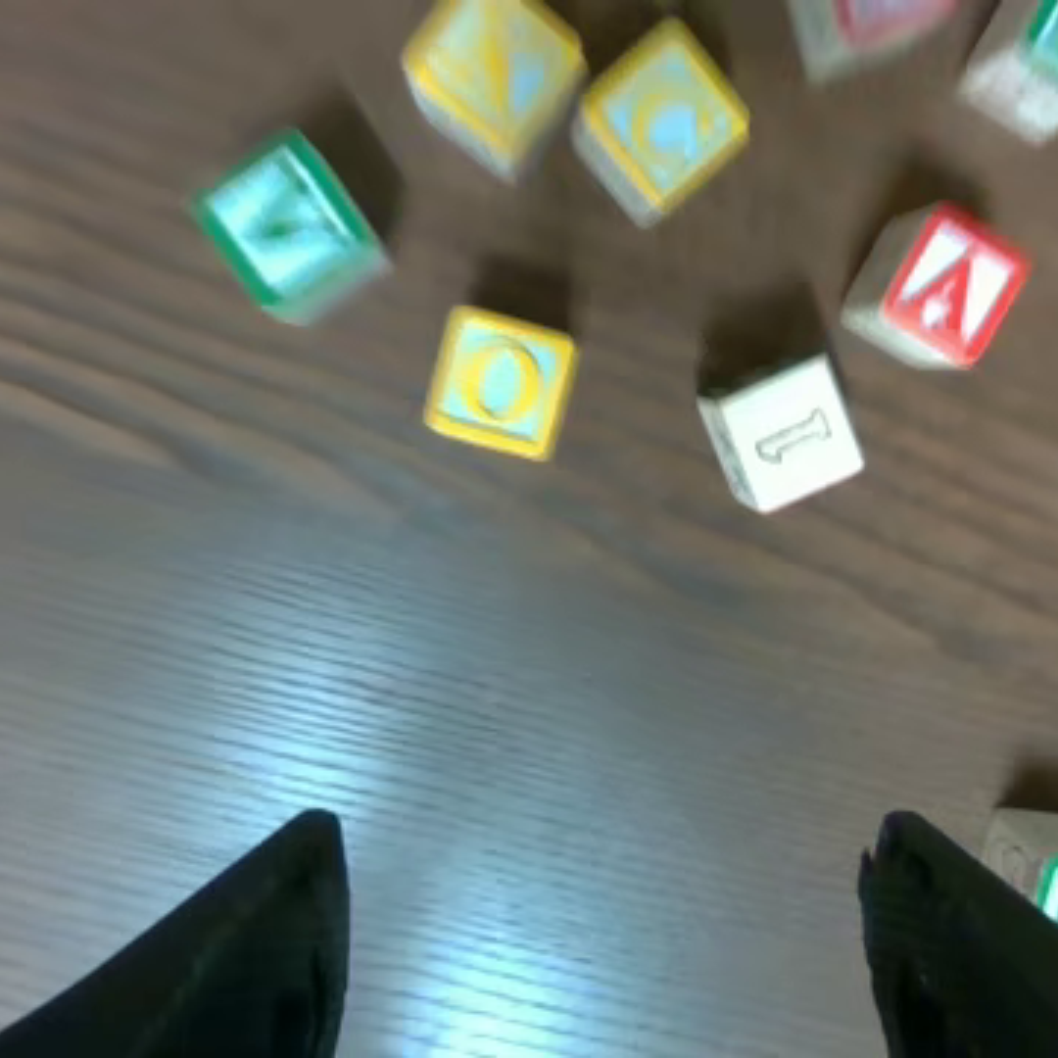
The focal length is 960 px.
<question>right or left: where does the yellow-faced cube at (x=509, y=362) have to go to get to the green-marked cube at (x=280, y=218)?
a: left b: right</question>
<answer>a</answer>
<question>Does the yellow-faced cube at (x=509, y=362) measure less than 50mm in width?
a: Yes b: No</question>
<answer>a</answer>
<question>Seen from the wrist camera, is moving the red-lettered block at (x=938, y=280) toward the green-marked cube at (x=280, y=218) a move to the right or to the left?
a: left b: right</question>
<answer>a</answer>
